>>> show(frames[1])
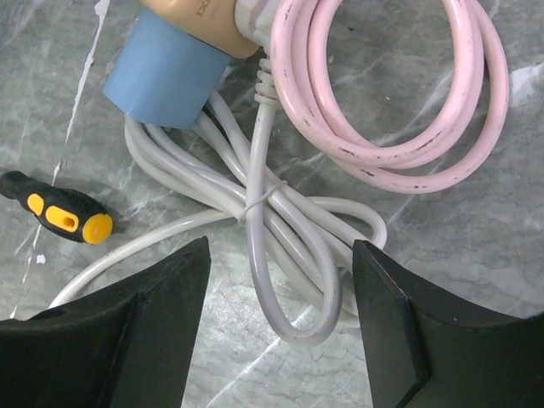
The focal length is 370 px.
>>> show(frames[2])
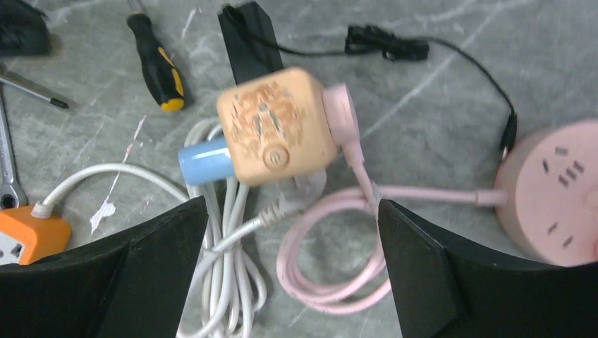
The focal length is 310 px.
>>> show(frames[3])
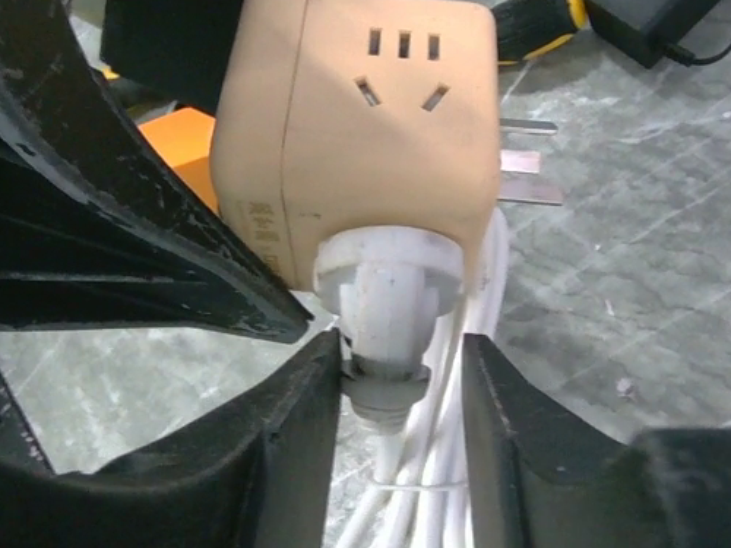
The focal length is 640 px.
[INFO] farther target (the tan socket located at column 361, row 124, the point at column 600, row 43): the point at column 600, row 43
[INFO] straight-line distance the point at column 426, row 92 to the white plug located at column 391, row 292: 4.2 cm
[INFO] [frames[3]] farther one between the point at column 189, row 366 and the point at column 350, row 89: the point at column 189, row 366
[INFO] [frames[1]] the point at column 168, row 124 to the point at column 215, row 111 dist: 2.6 cm
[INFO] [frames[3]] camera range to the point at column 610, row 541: 4.5 cm
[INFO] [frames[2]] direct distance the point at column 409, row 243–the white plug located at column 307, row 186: 10.3 cm
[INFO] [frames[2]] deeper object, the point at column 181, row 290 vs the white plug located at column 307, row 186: the white plug located at column 307, row 186
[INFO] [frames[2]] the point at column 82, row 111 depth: 26.7 cm
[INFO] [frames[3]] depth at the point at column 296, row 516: 10.1 cm
